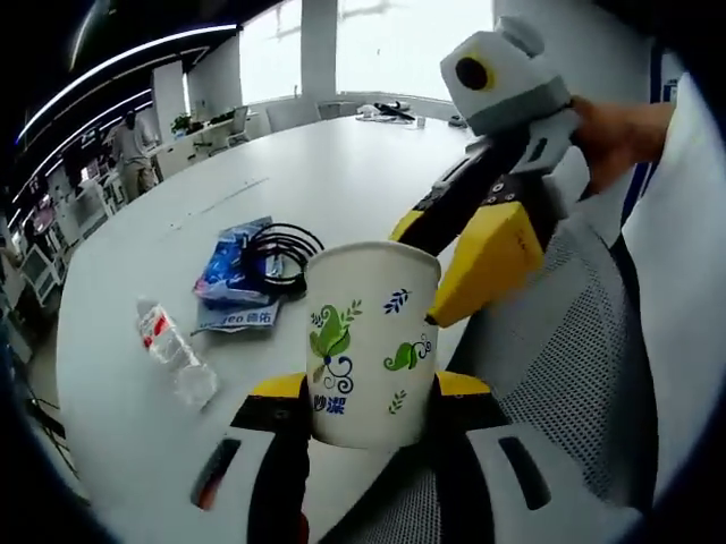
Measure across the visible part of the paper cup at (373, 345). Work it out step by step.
Actual span ≈ 5.5 cm
Edge pixels: (306, 345), (436, 345)
Span in pixels = 436 - 306 = 130 px
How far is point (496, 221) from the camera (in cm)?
7.4
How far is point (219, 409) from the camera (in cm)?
17.4
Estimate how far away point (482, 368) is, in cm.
20.8
